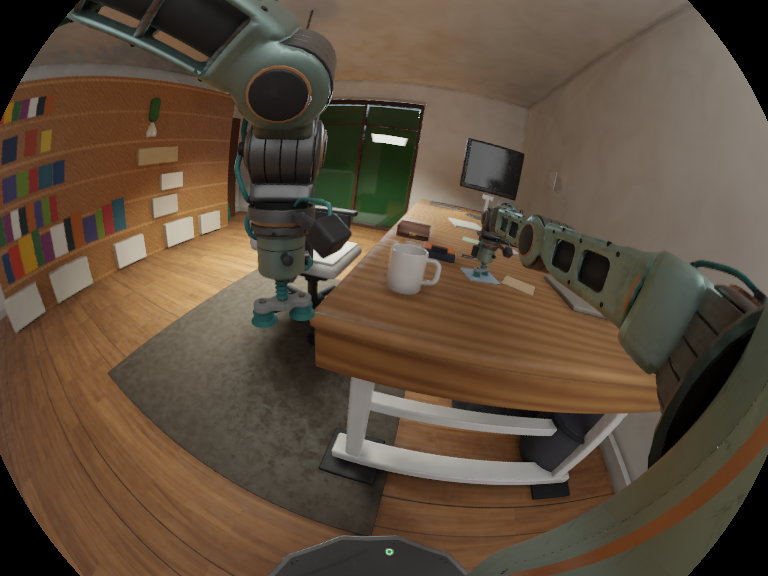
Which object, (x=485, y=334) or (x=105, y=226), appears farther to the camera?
(x=105, y=226)

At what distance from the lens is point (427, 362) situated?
444 mm

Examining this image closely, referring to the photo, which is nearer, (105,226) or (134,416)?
(134,416)

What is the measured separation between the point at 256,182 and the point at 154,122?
3.384 metres

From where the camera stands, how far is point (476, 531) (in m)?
0.570

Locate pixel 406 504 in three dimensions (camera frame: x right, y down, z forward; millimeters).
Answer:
(83, 795, 685)

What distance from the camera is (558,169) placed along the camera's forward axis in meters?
2.096

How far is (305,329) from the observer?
1560 millimetres

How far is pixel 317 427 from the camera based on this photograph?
0.946 m

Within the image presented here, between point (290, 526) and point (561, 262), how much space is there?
1041 mm

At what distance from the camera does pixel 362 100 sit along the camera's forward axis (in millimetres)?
3459

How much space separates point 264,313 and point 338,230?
14.6cm

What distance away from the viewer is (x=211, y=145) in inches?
102.99

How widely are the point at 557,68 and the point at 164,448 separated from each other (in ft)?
13.732

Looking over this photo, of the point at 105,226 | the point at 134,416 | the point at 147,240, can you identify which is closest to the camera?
the point at 134,416

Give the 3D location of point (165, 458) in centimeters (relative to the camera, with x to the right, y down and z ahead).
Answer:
(-88.9, 69.4, 57.6)

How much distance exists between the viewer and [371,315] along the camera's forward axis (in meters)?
0.471

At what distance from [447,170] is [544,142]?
1.660 m

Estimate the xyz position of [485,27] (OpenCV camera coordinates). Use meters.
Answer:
(0.930, -2.388, 1.278)

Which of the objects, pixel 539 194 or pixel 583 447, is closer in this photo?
pixel 583 447

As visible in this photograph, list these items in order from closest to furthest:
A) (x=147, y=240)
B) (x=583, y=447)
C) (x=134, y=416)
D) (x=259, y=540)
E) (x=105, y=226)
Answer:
(x=259, y=540)
(x=583, y=447)
(x=134, y=416)
(x=105, y=226)
(x=147, y=240)

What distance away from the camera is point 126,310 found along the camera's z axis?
125.4cm

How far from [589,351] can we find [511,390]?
0.229 metres
